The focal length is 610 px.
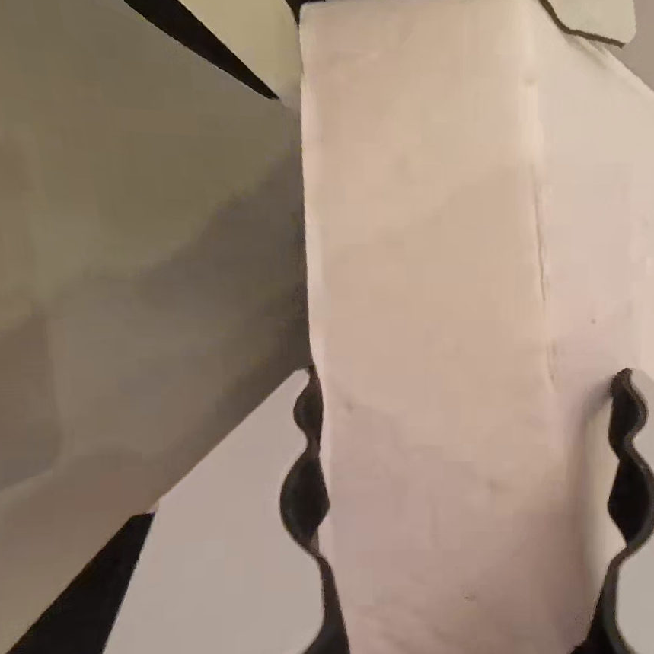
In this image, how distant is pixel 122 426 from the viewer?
0.253 metres

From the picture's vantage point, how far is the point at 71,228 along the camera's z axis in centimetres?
27.6

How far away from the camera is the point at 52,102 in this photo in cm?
29.0

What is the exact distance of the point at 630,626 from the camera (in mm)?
62

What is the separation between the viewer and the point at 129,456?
24.9 centimetres
